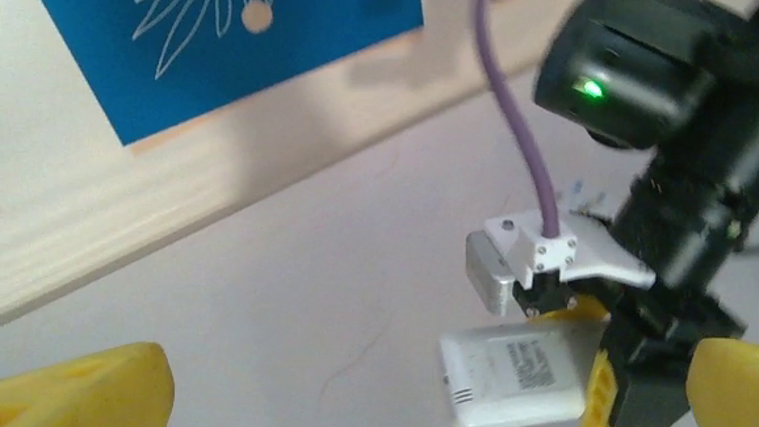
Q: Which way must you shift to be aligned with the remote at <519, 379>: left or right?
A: right
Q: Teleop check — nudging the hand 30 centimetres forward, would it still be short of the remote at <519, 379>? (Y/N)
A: N
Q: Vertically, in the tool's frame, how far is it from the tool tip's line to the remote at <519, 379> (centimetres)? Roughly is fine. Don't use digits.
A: down fourteen centimetres
